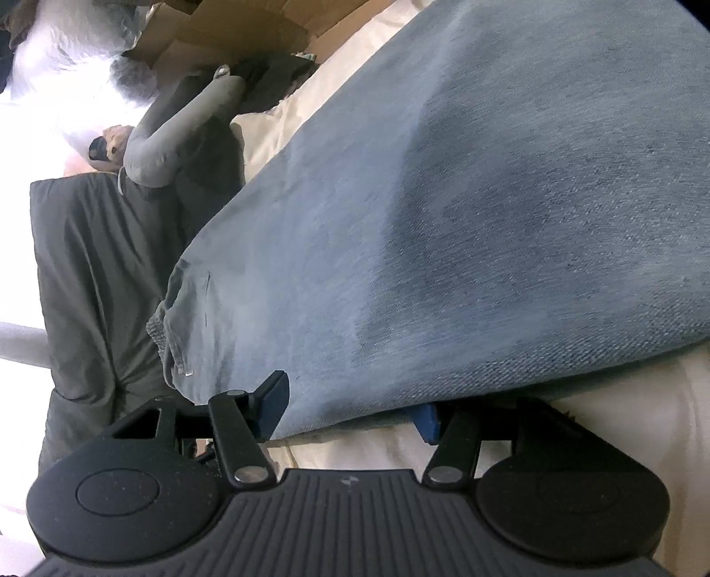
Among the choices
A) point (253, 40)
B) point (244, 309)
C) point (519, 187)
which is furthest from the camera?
point (253, 40)

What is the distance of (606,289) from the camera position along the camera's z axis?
8.2 cm

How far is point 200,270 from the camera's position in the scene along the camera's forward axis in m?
0.485

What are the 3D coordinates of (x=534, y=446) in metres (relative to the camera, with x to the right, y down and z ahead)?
(0.041, 0.033, 0.061)

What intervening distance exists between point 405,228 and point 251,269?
0.765 ft

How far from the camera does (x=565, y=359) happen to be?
83 millimetres

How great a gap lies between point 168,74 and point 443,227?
28.14 inches

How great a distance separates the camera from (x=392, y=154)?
7.17 inches

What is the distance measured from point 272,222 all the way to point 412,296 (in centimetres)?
20.9

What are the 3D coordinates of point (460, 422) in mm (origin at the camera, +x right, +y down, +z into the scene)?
(28, 31, 77)

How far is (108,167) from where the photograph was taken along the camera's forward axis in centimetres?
53.1

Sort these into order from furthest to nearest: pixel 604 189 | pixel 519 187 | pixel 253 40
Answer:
pixel 253 40 > pixel 519 187 > pixel 604 189

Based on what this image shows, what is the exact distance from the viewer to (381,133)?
19.4 centimetres

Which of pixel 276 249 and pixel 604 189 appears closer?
pixel 604 189

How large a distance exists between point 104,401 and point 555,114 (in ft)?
2.770

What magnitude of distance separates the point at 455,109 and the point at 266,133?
0.313 meters

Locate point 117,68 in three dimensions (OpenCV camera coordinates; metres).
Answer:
(-0.458, -0.452, 0.385)

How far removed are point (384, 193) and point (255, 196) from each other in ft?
0.706

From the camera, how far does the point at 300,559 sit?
0.038m

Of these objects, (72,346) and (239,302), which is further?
(72,346)

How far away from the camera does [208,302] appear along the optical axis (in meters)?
0.454

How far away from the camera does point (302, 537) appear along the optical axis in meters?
0.042

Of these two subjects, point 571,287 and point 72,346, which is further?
point 72,346
